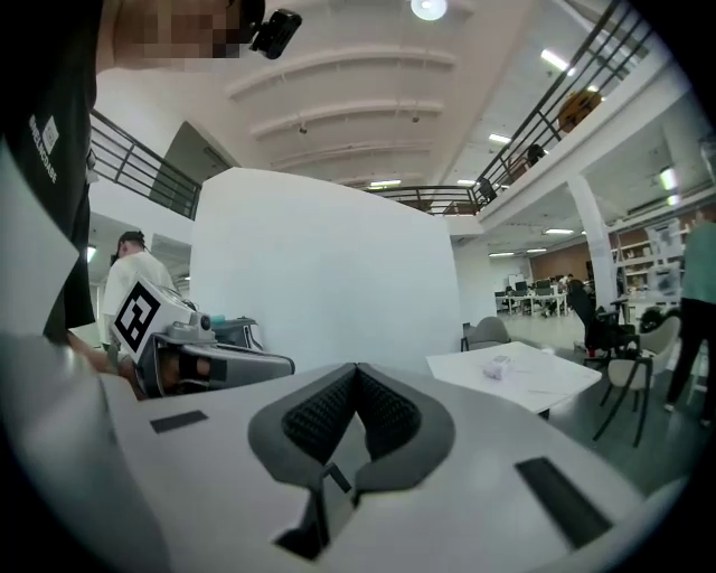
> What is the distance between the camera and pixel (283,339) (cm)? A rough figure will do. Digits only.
185
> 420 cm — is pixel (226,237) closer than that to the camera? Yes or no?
Yes
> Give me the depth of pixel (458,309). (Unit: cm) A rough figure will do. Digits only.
184
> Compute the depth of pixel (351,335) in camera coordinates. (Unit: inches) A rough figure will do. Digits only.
72
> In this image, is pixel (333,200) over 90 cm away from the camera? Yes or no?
Yes
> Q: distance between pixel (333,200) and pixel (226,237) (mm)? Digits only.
1619
